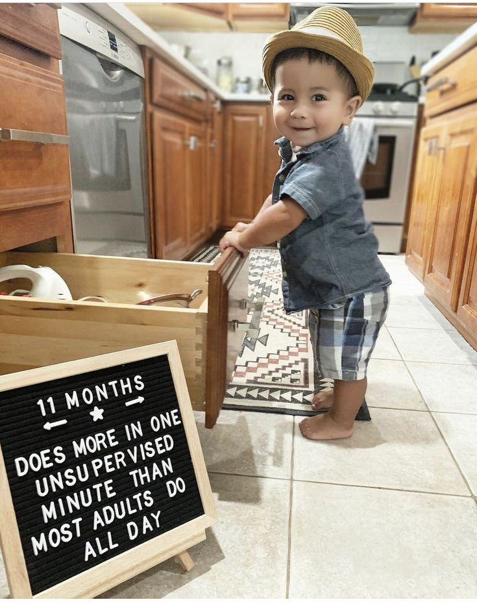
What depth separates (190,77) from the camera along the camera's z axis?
2102 mm

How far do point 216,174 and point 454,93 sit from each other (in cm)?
140

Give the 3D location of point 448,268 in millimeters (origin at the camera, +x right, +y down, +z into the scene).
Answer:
(780, -124, 1720)

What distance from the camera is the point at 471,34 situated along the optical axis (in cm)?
152

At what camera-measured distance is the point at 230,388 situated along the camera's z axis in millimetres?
1192

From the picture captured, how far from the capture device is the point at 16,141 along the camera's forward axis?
33.8 inches

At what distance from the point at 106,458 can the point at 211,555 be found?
0.74 feet

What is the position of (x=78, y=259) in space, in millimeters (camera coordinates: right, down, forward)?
(-359, -95, 1036)

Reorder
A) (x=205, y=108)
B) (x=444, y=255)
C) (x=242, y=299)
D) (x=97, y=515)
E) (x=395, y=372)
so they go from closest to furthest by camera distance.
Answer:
(x=97, y=515) → (x=242, y=299) → (x=395, y=372) → (x=444, y=255) → (x=205, y=108)

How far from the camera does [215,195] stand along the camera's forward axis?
2.78 metres

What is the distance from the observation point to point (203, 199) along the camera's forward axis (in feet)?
8.30

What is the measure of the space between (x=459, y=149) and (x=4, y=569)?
1780 mm

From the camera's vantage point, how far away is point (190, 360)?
730 mm

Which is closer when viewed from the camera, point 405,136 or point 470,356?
point 470,356

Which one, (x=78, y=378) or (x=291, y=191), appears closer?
(x=78, y=378)

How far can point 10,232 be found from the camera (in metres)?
0.88

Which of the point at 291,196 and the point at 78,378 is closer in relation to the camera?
the point at 78,378

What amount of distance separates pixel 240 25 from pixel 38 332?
3148 mm

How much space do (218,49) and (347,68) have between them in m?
2.87

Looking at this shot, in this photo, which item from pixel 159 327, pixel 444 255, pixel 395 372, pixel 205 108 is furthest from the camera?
pixel 205 108

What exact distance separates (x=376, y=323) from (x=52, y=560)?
2.29ft

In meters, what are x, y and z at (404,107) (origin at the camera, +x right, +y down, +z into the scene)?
(0.94, -1.10, 2.63)

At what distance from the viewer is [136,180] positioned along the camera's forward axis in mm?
1608
